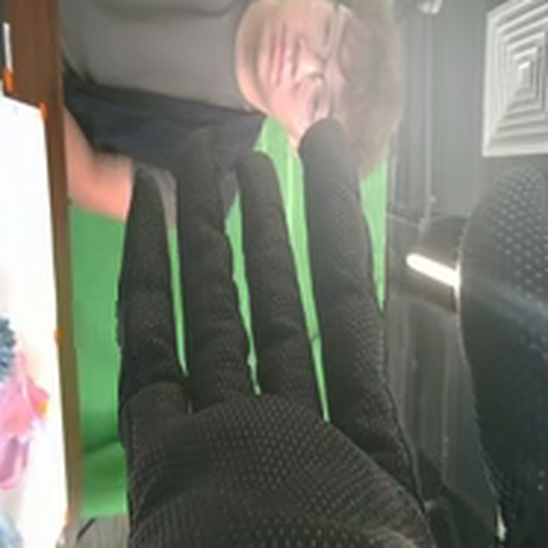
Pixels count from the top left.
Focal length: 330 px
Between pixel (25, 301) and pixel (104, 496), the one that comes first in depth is pixel (25, 301).
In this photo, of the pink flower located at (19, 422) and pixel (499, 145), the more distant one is pixel (499, 145).
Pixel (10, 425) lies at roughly 0.295m from the camera.
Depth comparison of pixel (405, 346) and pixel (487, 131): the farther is pixel (405, 346).
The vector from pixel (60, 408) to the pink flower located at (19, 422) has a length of 0.120m.
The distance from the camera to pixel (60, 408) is 0.412m.
